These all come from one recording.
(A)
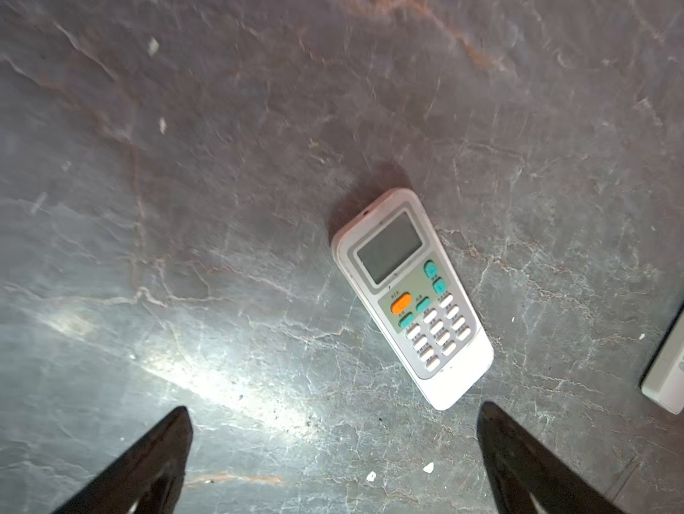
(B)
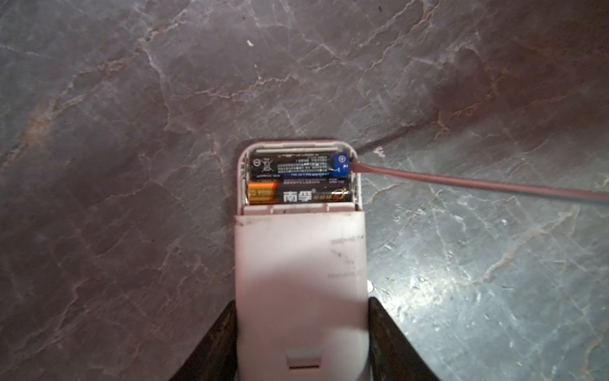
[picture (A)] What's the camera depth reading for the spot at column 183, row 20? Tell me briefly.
About 12.1cm from the camera.

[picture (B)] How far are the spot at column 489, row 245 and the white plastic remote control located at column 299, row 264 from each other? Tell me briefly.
It's about 9.1cm.

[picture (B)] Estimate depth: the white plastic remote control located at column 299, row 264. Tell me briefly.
It's roughly 8.3cm from the lens.

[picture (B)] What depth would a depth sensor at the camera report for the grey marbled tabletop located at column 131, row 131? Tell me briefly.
Estimated at 10.2cm.

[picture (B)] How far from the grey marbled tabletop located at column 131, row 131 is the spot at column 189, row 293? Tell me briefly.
~7.7cm

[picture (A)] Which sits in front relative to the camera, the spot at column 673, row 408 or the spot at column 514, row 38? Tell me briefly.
I'd say the spot at column 514, row 38.

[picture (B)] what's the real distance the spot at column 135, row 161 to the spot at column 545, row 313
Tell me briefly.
Just about 20.4cm.

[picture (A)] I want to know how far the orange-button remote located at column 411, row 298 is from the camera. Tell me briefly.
The depth is 16.8cm.

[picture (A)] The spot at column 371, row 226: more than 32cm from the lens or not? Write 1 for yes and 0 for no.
0

